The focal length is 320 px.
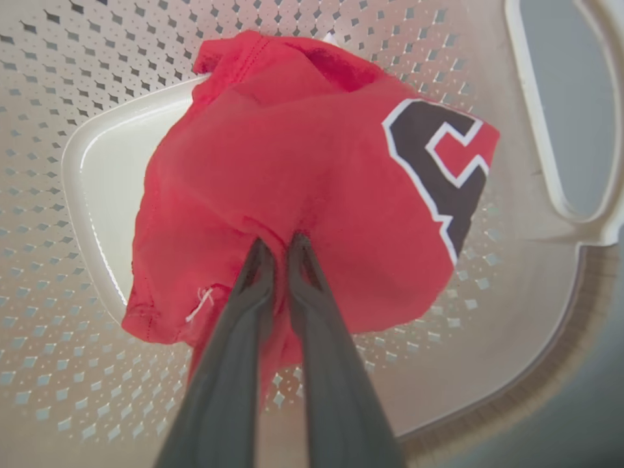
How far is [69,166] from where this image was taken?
22.0 cm

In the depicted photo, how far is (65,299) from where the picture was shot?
200 millimetres

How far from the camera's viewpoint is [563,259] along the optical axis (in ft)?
0.477

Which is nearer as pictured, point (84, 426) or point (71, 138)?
point (84, 426)

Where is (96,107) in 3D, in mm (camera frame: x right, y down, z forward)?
(-151, -89, 210)

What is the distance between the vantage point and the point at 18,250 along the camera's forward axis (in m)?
0.178

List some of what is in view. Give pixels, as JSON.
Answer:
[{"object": "red shirt", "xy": [291, 176]}]

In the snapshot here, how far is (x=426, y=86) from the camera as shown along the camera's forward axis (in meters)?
0.199

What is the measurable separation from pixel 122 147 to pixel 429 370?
0.254 meters

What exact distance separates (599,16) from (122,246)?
0.969 feet

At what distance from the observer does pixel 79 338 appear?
196 mm

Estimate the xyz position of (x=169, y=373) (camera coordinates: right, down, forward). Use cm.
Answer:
(-9.2, 9.0, 20.3)

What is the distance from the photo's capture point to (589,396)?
30.0cm

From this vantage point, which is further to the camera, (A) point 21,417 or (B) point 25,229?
(B) point 25,229

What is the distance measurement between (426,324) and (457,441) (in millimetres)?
72

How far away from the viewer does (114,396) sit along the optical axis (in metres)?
0.179

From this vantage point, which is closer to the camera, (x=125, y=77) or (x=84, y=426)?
(x=84, y=426)

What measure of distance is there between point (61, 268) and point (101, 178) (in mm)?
74
